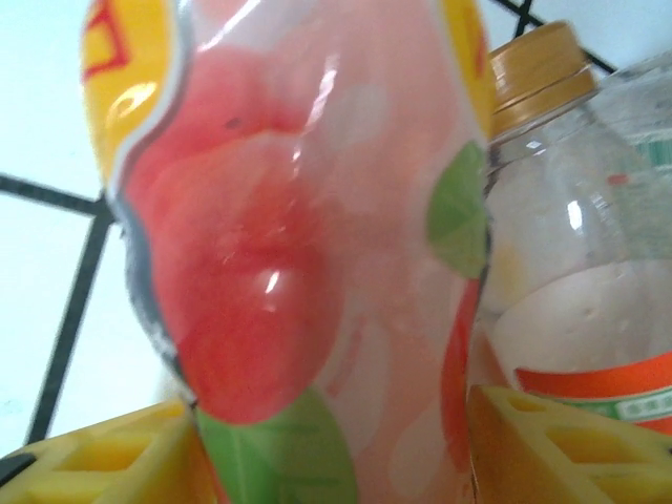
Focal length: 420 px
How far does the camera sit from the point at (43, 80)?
About 8.9 centimetres

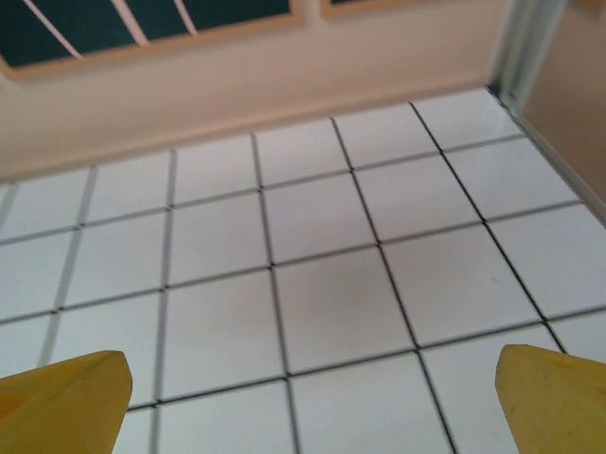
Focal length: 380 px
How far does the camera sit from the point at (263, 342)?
About 29.7 centimetres

